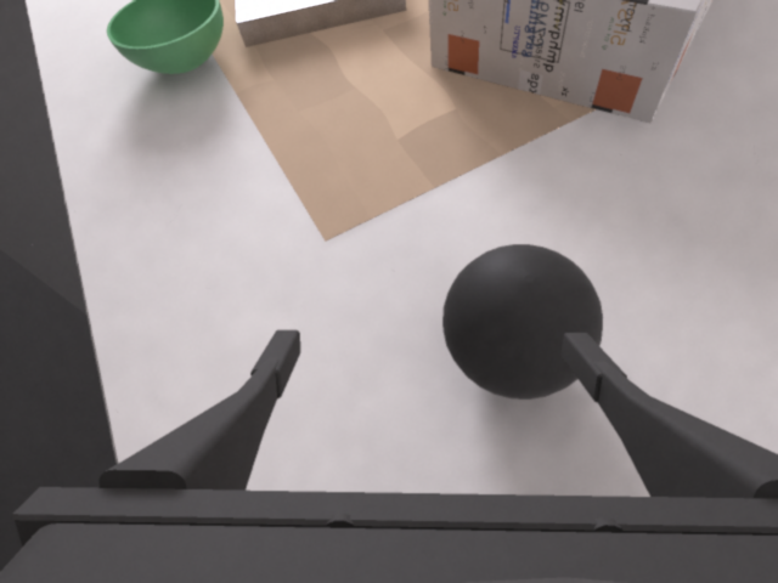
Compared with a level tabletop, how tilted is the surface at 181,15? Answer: Around 57°.
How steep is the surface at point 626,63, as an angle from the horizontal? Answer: Around 90°.
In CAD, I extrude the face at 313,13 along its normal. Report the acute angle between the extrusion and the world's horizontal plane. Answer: Around 0°.
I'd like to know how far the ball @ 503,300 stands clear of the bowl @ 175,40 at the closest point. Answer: Around 29.1cm.
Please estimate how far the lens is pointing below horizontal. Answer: Around 57°.
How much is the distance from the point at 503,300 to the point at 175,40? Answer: Around 32.7cm.
